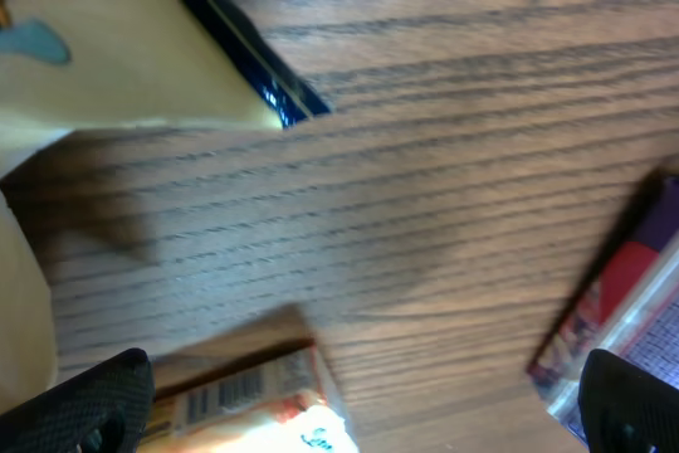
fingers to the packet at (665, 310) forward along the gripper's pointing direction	50 mm
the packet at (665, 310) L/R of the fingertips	right
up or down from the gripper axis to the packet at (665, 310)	down
